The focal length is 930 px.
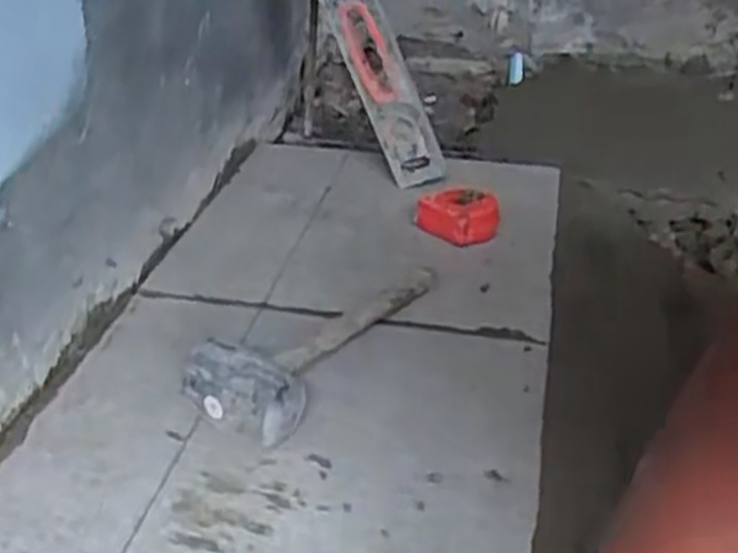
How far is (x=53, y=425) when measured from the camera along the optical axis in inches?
28.34

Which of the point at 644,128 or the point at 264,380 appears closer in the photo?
the point at 264,380

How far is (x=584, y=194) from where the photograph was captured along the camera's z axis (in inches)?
45.18

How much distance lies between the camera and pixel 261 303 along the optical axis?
0.882 m

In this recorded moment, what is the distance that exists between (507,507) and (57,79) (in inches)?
18.63

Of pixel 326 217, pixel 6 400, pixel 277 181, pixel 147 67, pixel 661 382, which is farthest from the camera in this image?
pixel 277 181

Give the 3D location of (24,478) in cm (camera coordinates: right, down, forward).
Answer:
(-25.1, 14.6, 67.4)

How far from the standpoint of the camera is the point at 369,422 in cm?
73.0

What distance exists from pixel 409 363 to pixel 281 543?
0.726ft

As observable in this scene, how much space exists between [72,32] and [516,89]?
856 millimetres

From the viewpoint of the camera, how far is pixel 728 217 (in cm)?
113.8

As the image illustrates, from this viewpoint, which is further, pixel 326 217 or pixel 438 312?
pixel 326 217

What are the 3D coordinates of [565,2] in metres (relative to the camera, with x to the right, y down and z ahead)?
(0.308, -0.431, 1.446)

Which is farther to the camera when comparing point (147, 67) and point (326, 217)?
point (326, 217)

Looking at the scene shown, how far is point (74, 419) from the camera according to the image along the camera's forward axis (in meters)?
0.729

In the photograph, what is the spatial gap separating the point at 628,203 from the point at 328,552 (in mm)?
691

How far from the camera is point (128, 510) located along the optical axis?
2.134 feet

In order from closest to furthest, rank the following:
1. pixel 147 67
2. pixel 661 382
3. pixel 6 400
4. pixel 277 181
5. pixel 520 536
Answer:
pixel 520 536 < pixel 6 400 < pixel 661 382 < pixel 147 67 < pixel 277 181

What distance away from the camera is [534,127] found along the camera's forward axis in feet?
4.691

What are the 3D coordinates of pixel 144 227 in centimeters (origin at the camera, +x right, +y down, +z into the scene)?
(-22.4, -4.9, 91.6)

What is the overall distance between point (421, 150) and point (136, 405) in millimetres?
476

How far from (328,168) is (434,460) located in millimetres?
526

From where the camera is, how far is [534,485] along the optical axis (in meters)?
0.685
